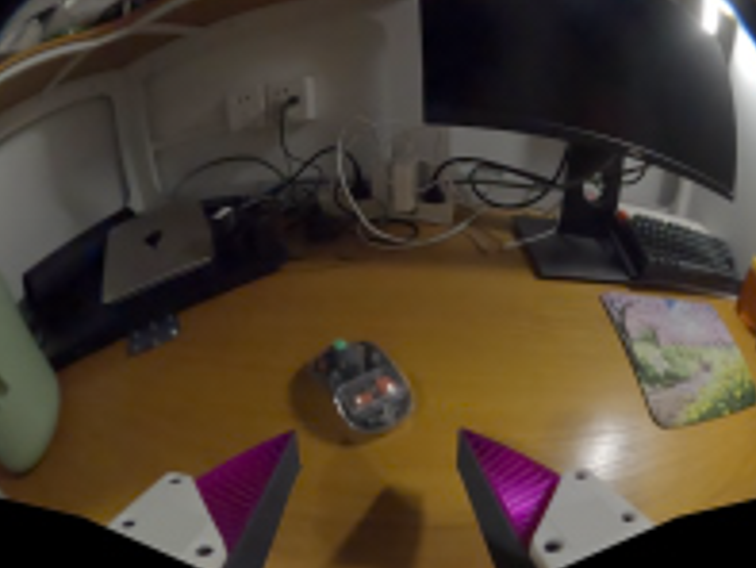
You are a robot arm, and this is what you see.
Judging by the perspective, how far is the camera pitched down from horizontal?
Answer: 34 degrees.
